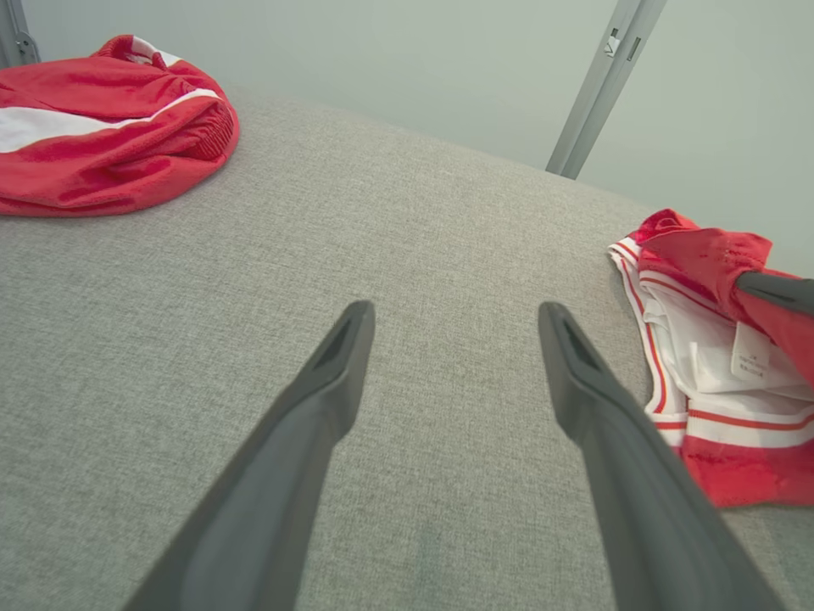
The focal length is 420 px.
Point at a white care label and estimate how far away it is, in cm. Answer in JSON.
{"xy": [750, 355], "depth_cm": 22.8}
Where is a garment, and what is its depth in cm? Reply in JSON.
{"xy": [83, 137], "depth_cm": 24.0}
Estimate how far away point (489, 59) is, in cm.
68.0
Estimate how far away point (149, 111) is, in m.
0.279
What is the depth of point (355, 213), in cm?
29.0
